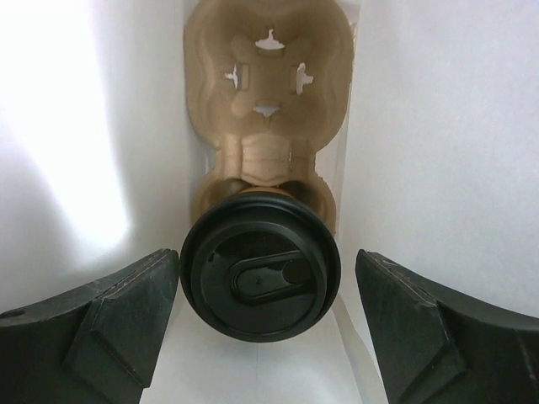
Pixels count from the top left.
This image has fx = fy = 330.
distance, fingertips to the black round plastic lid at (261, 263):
0.7 inches
